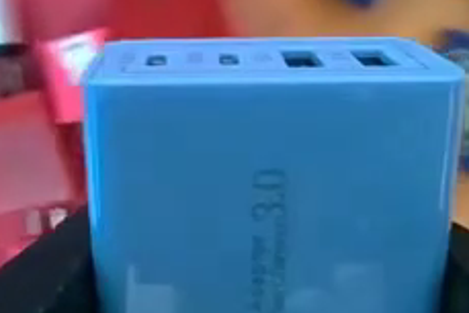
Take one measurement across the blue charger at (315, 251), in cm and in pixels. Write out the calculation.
Actual size ~ 4.4 cm
Edge pixels: (93, 251), (447, 251)
Size in pixels = 447 - 93 = 354 px
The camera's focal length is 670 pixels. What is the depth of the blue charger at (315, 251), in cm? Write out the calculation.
Distance = focal length * actual size / size in pixels = 670 * 4.4 / 354 = 8.3 cm
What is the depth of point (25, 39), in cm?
32.3
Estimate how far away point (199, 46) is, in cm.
9.5
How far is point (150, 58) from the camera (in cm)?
8.9
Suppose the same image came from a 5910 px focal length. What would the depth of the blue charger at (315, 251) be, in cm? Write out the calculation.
Distance = focal length * actual size / size in pixels = 5910 * 4.4 / 354 = 73.5 cm
